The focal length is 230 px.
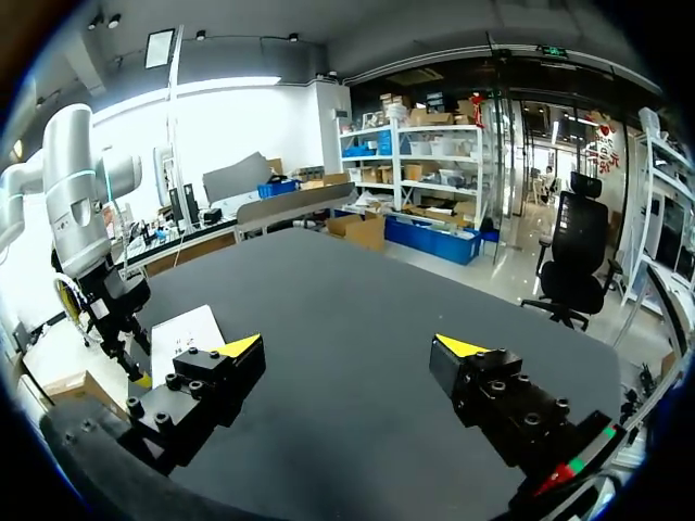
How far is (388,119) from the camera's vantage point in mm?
2878

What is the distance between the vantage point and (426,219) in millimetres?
2539

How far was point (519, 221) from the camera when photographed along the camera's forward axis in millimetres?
3358

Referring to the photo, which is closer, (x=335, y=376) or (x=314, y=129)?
(x=335, y=376)

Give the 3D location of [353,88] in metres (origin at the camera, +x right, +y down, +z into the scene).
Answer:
(0.061, -3.376, 3.545)

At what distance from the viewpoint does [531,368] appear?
0.753 ft

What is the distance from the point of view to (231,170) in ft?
9.026

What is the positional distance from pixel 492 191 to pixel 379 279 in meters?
2.387

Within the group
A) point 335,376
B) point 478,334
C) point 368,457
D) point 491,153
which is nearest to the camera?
point 368,457

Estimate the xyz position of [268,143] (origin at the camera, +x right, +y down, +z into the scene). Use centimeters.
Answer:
(-129.8, -187.0, 314.0)

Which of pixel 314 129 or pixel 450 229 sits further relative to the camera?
pixel 314 129

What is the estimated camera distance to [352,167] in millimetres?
3741

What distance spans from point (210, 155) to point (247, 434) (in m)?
3.540

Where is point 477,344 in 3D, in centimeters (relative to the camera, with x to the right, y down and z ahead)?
(19.8, 13.0, 30.1)

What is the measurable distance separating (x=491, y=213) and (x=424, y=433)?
2.636m

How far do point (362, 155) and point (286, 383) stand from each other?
11.750 ft

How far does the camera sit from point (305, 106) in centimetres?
331.4

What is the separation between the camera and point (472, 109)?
6.087 ft

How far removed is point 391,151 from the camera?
291.9 cm

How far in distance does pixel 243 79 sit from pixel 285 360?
12.062 feet

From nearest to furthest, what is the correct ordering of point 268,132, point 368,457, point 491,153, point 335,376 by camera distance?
point 368,457 < point 335,376 < point 491,153 < point 268,132

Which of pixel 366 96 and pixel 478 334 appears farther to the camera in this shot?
pixel 366 96

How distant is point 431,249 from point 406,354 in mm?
2205
